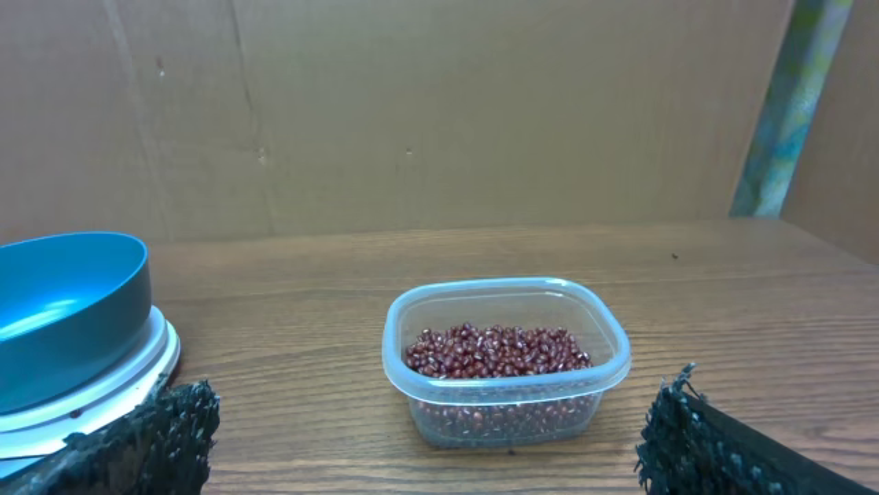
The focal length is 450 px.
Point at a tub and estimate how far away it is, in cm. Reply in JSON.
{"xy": [508, 404], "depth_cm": 25.4}
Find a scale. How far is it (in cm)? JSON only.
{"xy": [139, 374], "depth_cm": 33.5}
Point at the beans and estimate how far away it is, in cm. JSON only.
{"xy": [497, 349], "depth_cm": 31.9}
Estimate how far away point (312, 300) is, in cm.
47.2
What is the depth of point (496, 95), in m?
0.561
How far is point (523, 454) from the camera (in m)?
0.294
